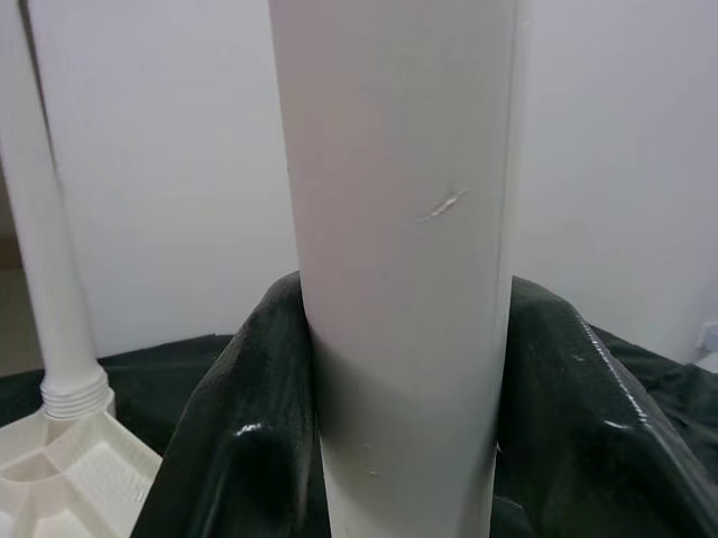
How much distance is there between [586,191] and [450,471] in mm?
851

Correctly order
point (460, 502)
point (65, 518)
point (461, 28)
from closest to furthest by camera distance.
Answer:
point (461, 28), point (460, 502), point (65, 518)

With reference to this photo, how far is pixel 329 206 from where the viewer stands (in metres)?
0.064

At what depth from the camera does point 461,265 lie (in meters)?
0.062

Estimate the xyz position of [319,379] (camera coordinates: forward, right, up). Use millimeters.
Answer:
(76, -7, -19)

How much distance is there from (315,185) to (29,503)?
1.354 feet

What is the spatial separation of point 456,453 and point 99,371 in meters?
0.548

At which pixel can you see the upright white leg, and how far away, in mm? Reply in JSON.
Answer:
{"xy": [397, 270], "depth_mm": 62}

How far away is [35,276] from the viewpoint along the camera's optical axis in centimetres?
47.2

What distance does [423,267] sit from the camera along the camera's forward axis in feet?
0.201

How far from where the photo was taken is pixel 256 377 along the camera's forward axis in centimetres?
6.0

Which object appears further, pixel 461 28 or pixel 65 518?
pixel 65 518

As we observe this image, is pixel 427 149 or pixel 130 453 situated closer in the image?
pixel 427 149

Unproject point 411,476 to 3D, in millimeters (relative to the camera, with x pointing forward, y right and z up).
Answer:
(74, 8, -35)

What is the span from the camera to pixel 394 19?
55 mm

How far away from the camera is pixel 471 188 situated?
0.197 ft

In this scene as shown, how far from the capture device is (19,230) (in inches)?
18.02

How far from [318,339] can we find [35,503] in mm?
395
